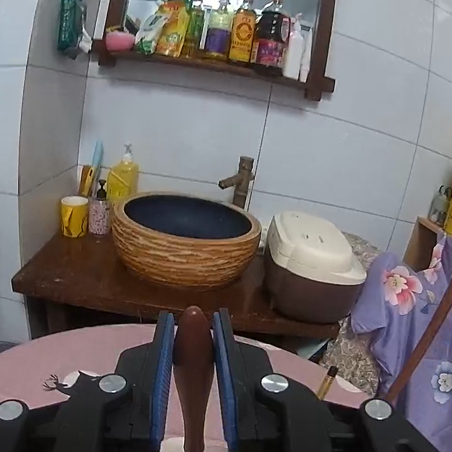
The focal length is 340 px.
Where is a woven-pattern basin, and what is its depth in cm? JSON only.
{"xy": [173, 240], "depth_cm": 69.8}
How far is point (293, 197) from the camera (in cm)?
110.4
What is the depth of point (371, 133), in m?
1.014
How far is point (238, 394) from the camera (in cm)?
7.4
